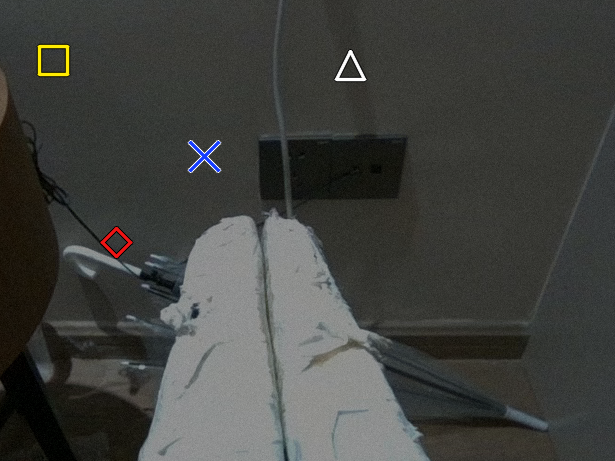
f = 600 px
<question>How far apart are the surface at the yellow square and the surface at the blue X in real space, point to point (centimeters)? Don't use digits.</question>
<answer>twenty-one centimetres</answer>
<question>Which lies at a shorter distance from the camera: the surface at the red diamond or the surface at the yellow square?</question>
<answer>the surface at the yellow square</answer>
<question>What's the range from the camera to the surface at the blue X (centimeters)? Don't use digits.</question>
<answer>seventy-six centimetres</answer>
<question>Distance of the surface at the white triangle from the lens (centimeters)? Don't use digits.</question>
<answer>sixty-nine centimetres</answer>
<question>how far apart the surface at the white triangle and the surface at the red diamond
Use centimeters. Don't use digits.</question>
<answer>forty-one centimetres</answer>
